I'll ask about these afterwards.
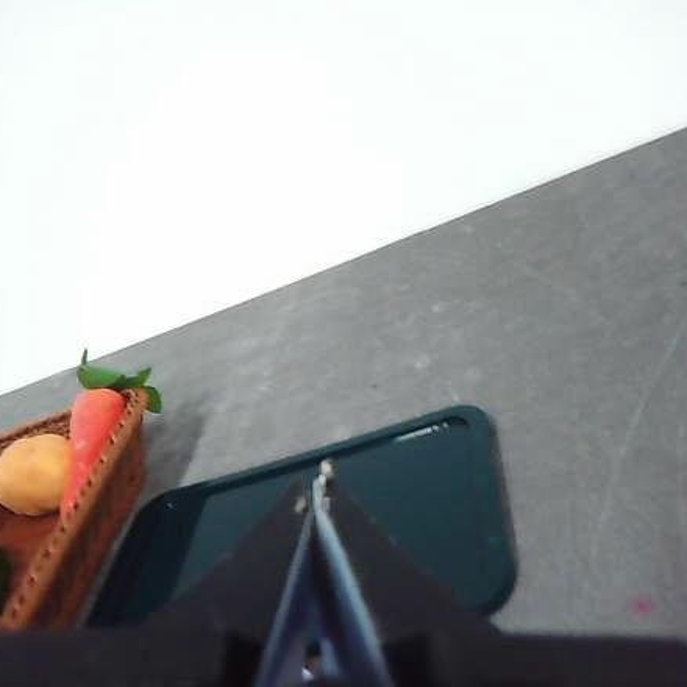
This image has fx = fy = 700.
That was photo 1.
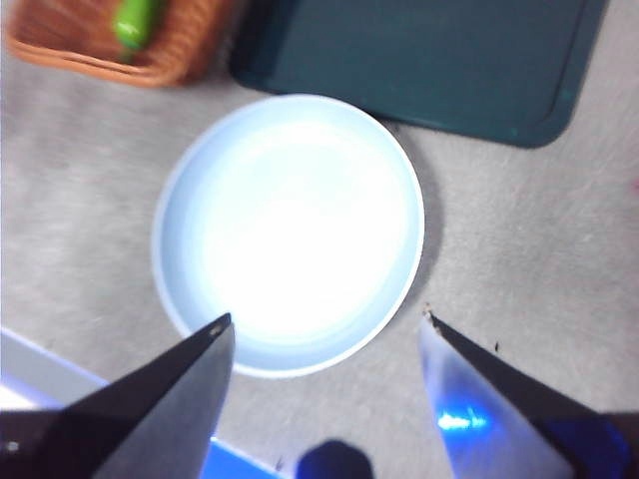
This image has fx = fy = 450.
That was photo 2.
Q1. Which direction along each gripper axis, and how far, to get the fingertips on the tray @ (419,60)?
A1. Right: 6.7 centimetres, up: 7.4 centimetres, forward: 25.2 centimetres.

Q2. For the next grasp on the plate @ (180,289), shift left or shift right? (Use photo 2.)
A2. Left.

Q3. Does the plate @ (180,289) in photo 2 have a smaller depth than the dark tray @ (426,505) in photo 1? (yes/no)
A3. Yes.

